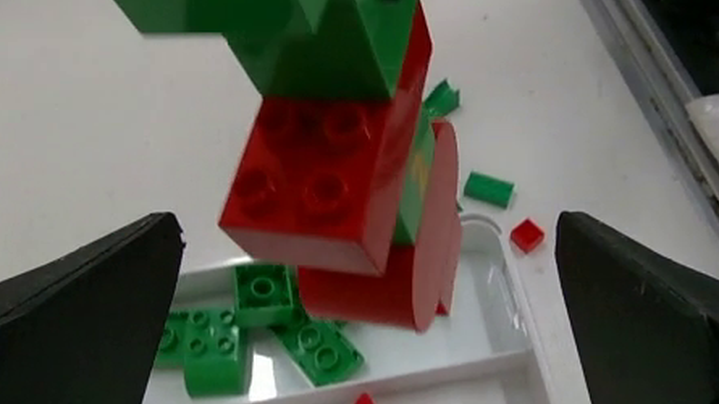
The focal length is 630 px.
<question>What forward advance puts the fingertips level with the small green brick at pixel (320, 349)?</question>
<answer>Approx. 6.4 centimeters.</answer>
<question>What forward advance puts the fingertips level with the green lego at pixel (215, 357)?</question>
<answer>Approx. 5.7 centimeters.</answer>
<question>Measure the sideways offset of the green lego at pixel (215, 357) from the jaws.</question>
<answer>Left: 9.2 centimeters.</answer>
